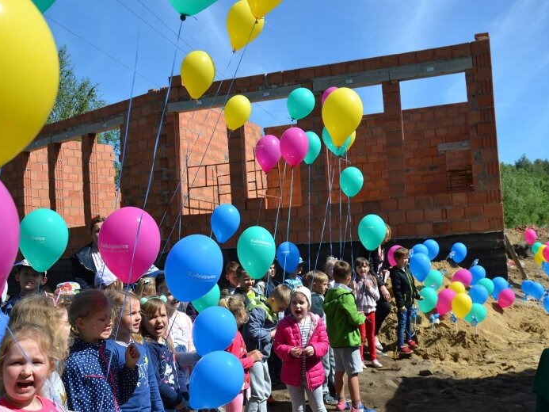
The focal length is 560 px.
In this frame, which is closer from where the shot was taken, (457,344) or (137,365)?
(137,365)

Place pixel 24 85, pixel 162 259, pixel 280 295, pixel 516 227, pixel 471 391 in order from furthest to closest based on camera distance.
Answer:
pixel 516 227 > pixel 162 259 > pixel 471 391 > pixel 280 295 > pixel 24 85

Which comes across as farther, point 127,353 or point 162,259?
point 162,259

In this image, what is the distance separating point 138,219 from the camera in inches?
125

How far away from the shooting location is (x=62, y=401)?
8.07 ft

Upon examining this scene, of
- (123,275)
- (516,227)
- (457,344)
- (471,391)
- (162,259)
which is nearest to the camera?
(123,275)

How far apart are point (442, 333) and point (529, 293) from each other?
2.75 metres

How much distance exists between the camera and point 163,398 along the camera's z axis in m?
3.19

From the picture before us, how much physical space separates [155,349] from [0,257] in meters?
1.55

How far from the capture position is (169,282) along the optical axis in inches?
139

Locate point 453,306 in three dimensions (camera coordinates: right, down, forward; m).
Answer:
(2.36, 1.32, 7.36)

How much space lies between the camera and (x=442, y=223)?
10495 millimetres

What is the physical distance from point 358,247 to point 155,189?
4978 millimetres

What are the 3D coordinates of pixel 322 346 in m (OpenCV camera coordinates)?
(0.37, 1.08, 4.26)

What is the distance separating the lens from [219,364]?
3.27 metres

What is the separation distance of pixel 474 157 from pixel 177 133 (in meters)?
6.54

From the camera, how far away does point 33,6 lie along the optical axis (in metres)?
1.41

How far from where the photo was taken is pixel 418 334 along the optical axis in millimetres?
8008

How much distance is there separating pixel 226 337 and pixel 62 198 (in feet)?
41.5

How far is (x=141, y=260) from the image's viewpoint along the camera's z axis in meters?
3.15

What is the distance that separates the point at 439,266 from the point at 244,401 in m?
6.09

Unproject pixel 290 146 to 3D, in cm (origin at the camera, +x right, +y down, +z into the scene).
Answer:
(18, -68, 637)

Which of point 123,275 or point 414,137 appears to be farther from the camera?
point 414,137
